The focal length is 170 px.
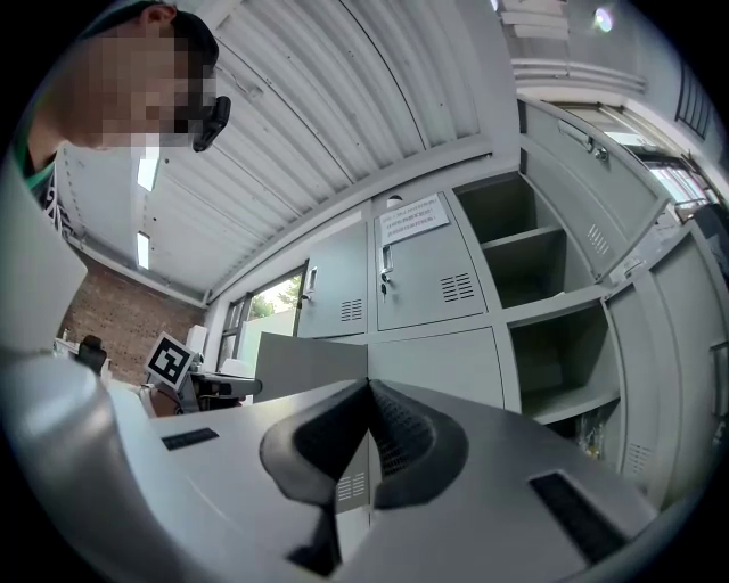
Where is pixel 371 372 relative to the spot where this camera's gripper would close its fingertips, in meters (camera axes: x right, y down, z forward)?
(0.017, 0.137, 0.292)

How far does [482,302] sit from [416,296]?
0.502 feet

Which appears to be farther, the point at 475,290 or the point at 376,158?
the point at 376,158

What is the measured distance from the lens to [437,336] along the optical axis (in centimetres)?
35.4

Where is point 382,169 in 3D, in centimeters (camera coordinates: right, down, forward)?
(12.9, -114.7, 135.5)

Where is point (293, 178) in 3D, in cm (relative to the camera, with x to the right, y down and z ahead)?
(-71.8, -112.9, 139.4)

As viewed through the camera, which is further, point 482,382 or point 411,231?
point 411,231

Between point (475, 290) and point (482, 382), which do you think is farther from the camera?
point (475, 290)

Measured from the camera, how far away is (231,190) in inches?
54.71

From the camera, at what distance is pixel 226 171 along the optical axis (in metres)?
1.180

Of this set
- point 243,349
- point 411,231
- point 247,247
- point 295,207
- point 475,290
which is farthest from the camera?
point 243,349

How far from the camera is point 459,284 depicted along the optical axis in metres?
0.370

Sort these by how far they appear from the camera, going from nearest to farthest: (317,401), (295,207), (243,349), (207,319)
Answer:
(317,401)
(295,207)
(243,349)
(207,319)

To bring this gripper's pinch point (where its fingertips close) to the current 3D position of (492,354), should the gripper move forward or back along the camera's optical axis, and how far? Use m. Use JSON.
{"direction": "forward", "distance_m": 0.176}

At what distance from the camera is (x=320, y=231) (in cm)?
165.8

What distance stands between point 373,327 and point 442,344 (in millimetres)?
179

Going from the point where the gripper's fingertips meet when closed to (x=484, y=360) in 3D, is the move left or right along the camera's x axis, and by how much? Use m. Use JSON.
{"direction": "right", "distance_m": 0.235}

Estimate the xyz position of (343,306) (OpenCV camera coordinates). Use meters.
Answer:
(-0.074, 0.035, 0.514)

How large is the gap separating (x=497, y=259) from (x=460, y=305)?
0.251 m

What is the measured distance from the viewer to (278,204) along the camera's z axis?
1.644m

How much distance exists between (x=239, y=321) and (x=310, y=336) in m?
3.039

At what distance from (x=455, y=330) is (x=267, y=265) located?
7.976 feet

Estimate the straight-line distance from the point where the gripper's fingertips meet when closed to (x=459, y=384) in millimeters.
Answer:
293

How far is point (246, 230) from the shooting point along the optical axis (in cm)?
193.1

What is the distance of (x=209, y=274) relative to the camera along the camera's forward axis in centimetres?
276.0

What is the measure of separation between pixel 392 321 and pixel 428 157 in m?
1.419

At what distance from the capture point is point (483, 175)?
0.432 m
